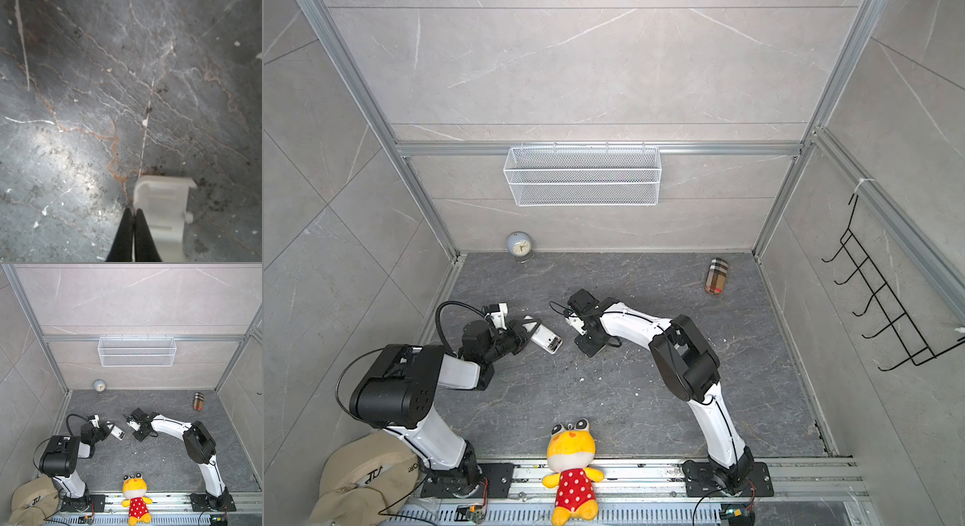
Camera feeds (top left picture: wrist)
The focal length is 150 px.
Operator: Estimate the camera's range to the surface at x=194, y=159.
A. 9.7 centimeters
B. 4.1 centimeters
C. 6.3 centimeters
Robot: A. 9.7 centimeters
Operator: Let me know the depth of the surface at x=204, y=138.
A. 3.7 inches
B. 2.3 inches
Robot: A. 3.7 inches
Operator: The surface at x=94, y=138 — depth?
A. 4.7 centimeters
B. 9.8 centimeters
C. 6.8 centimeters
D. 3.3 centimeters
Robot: B. 9.8 centimeters
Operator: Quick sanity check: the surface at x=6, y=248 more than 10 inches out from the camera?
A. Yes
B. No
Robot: B. No
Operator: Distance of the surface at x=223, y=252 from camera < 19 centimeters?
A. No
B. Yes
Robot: B. Yes
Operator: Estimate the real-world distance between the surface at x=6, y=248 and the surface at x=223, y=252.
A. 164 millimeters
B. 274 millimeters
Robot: A. 164 millimeters
